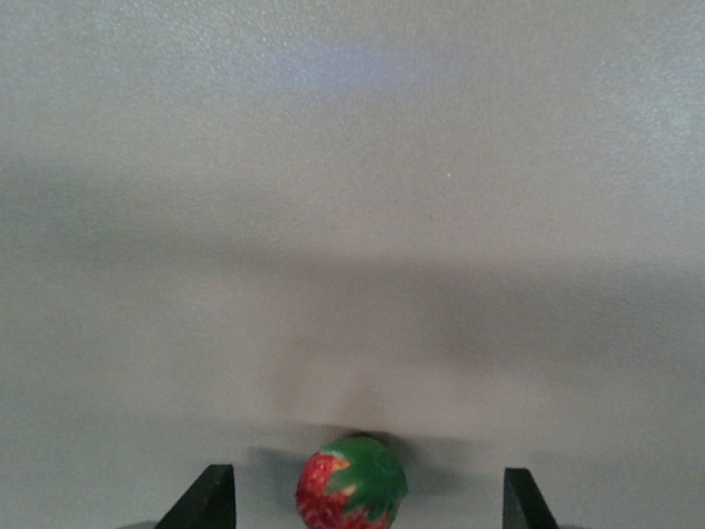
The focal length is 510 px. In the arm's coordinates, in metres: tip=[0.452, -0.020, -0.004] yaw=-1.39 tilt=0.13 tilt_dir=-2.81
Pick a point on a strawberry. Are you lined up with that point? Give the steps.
Strawberry: pixel (353, 483)
Where the gripper would land: (373, 483)
Gap right in the image ≈ -0.005 m
Gap up in the image ≈ 0.012 m
Image right, in the arm's axes = (cos(yaw), sin(yaw)) = (cos(-1.39), sin(-1.39)) = (0.180, -0.984)
Image up, in the arm's axes = (-sin(yaw), cos(yaw)) = (0.984, 0.180)
Move = gap right × image right + gap up × image up = -0.005 × (0.180, -0.984) + 0.012 × (0.984, 0.180) = (0.011, 0.007) m
Goal = tip + move = (0.452, -0.020) + (0.011, 0.007) = (0.463, -0.013) m
Length of the move = √(0.011² + 0.007²) = 0.013 m
Lined up (within 0.02 m)? 0.013 < 0.02, so yes
